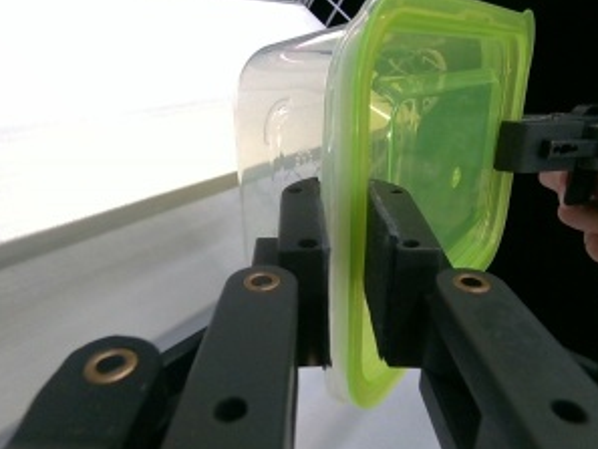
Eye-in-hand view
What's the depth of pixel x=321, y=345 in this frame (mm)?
84 mm

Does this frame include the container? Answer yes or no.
yes

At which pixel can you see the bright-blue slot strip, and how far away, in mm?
I can't spot any bright-blue slot strip.

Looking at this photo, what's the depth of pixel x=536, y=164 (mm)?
203 mm

